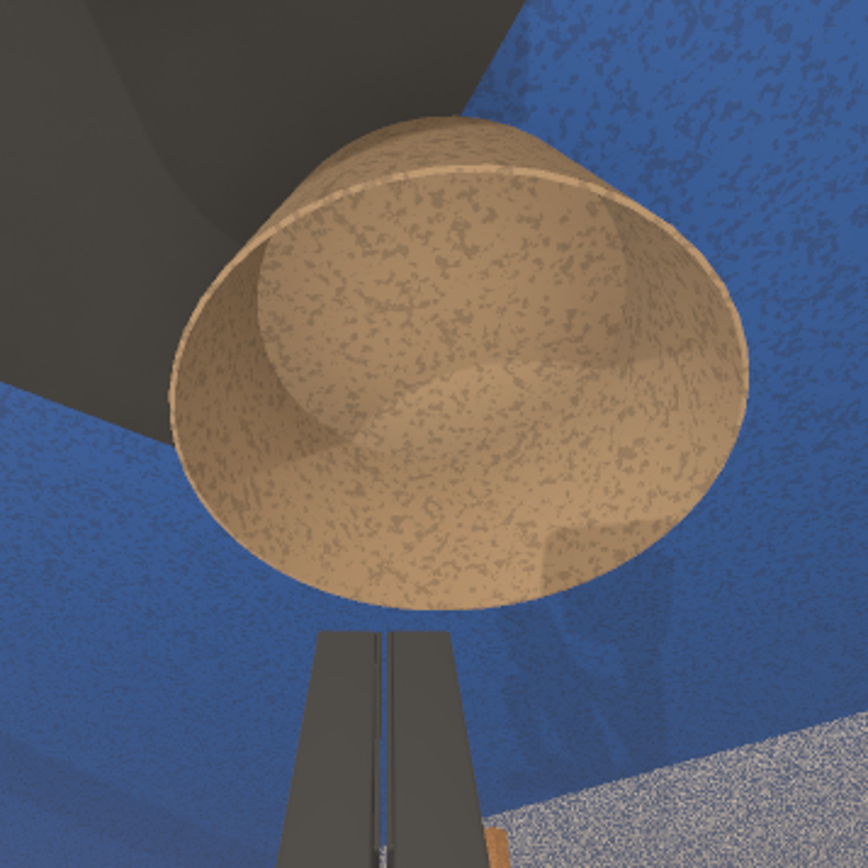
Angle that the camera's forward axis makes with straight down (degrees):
41 deg
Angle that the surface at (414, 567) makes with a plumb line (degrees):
7 deg
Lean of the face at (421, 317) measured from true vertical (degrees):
90 deg
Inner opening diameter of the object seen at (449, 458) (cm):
12.4 cm
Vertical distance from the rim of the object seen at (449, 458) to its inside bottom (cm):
5.9 cm
